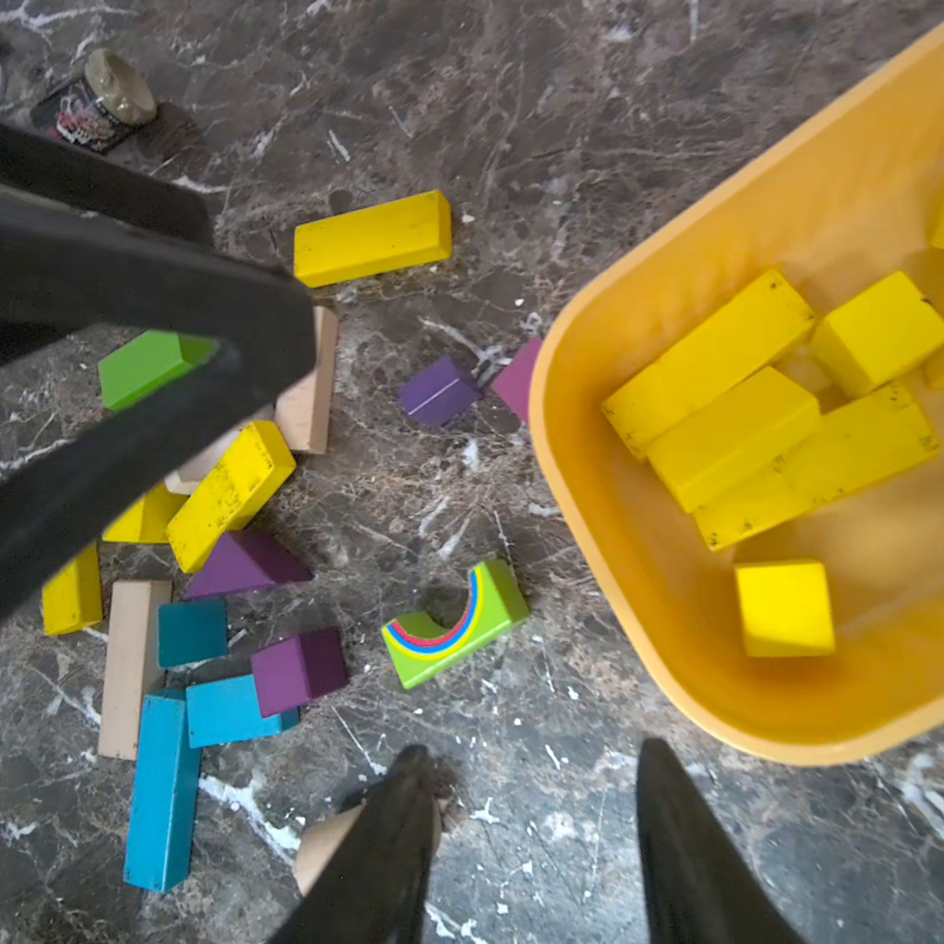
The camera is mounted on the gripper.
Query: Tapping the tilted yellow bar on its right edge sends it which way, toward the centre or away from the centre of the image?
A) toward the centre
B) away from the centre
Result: B) away from the centre
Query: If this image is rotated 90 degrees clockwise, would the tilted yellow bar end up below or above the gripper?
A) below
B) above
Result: B) above
